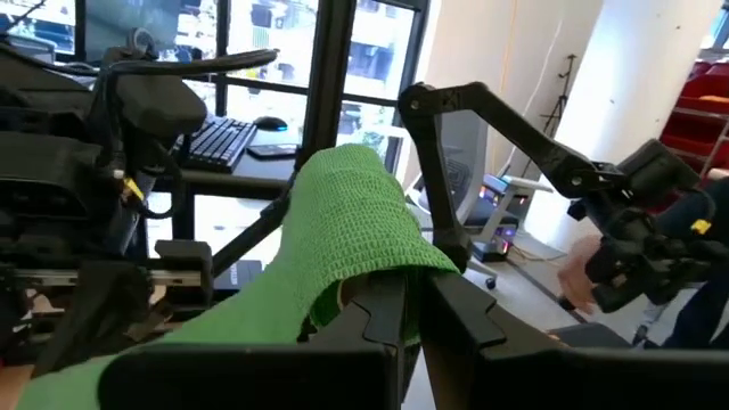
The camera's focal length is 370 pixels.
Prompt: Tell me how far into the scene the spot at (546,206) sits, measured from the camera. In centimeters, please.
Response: 310.7 cm.

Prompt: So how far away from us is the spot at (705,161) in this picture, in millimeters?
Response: 3010 mm.

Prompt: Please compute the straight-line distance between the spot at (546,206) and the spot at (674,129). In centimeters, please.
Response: 139.3 cm.

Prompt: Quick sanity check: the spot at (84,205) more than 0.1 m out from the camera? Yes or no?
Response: Yes.

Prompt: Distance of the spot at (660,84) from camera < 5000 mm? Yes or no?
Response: Yes.

